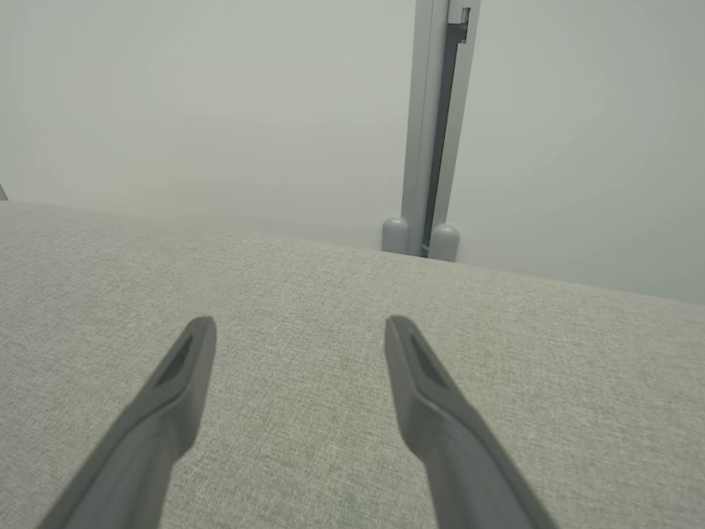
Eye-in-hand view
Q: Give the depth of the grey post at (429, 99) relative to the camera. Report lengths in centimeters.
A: Approx. 56.9 centimeters
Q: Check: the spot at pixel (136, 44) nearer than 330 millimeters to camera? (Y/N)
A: N
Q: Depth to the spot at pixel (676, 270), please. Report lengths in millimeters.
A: Approx. 576 millimeters
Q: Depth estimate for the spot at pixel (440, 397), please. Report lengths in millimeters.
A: Approx. 81 millimeters
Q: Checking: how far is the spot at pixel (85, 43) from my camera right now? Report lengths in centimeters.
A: Approx. 66.2 centimeters
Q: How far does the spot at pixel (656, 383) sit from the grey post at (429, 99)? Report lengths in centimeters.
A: Approx. 44.3 centimeters
